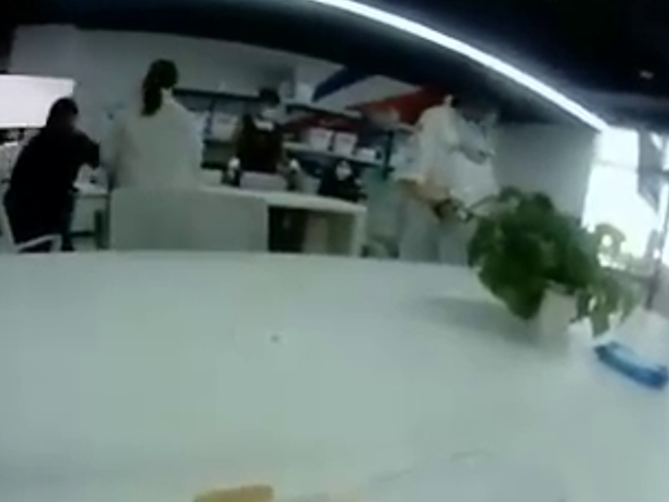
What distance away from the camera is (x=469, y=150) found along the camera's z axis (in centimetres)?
181.1

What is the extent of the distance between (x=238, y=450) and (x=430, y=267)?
1213 millimetres

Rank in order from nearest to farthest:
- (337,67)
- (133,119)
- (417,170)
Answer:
(417,170), (133,119), (337,67)

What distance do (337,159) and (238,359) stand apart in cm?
500.0

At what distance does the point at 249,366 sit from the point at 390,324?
34.4cm

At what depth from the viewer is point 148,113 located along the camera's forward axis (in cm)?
229.7

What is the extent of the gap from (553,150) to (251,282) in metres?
5.723

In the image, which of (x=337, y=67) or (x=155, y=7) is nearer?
(x=155, y=7)

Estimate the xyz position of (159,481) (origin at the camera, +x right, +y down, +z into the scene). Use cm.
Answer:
(-14.0, 18.0, 32.2)

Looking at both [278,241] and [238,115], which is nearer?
[278,241]

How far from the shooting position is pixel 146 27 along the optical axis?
439.0 cm

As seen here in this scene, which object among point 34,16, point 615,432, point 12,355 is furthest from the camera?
point 34,16

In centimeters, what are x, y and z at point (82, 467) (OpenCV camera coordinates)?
(-20.8, 17.0, 31.3)

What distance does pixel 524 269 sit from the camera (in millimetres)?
872

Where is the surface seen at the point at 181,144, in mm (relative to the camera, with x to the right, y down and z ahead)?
(-792, -598, 2371)

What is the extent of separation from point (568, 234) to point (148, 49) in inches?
189.22

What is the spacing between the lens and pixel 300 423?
449 mm

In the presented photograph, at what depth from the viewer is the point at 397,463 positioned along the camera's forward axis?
408 mm

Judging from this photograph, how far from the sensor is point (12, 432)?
330mm

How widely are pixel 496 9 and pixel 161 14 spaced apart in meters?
3.239

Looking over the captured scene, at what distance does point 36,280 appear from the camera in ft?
2.559

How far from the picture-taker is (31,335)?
21.21 inches

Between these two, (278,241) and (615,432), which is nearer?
(615,432)
